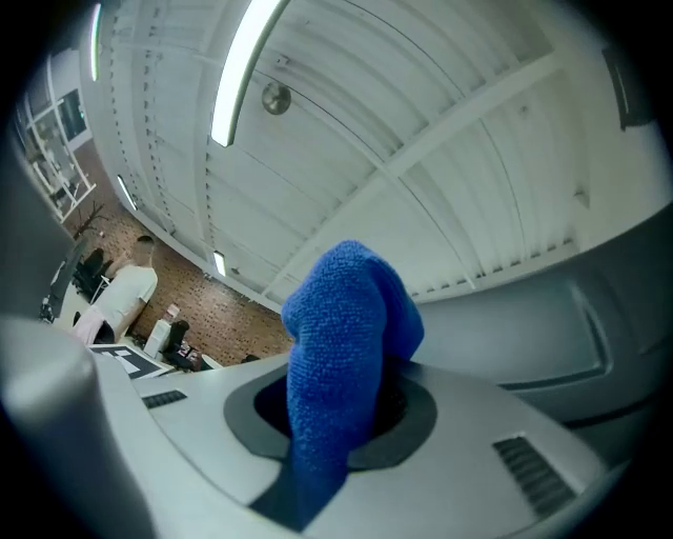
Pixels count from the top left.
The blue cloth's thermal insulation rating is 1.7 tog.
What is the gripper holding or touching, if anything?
Apparently a blue cloth

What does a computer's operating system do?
It manages the computer's hardware and lets other programs run.

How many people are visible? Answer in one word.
One

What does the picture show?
A fisheye view of a room with a white beamed ceiling and a brick wall, with a blue fabric item sticking up from a dark opening in a grey surface and a person in the background.

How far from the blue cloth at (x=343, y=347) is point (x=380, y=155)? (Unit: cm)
roughly 131 centimeters

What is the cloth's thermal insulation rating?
1.7 tog

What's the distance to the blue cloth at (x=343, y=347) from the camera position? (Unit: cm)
roughly 6 centimeters

